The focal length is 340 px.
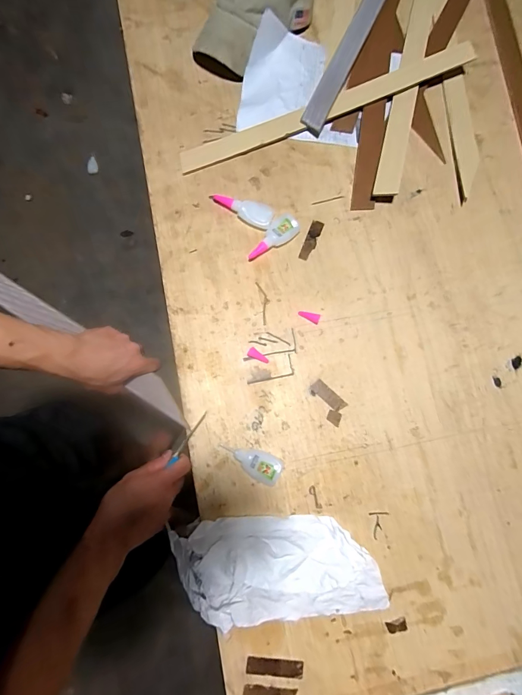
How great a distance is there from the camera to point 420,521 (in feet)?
1.644

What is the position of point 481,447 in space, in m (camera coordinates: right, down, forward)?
(0.336, 0.153, 0.521)

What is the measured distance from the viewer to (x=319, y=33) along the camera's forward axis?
0.653 meters

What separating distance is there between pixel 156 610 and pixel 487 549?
3.881 feet

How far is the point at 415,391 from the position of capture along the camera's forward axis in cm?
52.7

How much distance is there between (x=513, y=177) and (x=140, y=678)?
67.26 inches

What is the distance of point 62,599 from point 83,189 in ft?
5.071

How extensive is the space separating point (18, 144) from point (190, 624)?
2.086 m

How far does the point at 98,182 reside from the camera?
145.6 cm

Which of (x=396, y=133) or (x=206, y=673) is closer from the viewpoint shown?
(x=396, y=133)

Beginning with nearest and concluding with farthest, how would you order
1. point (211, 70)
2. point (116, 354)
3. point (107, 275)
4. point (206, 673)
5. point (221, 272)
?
point (116, 354), point (221, 272), point (211, 70), point (206, 673), point (107, 275)

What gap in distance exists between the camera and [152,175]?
1.934 feet

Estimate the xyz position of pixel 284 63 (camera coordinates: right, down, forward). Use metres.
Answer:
(0.043, -0.520, 0.623)

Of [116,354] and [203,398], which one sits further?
[203,398]

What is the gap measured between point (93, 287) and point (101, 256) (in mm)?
142

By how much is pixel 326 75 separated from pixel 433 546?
797 millimetres

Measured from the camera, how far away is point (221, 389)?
523 millimetres

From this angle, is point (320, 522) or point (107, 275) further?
point (107, 275)

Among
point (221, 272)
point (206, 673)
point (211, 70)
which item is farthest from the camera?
point (206, 673)

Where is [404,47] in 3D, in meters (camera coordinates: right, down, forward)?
(0.267, -0.559, 0.635)

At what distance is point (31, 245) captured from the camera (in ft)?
4.672

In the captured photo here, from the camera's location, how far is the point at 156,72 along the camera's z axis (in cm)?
62.4

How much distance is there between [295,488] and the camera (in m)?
0.501
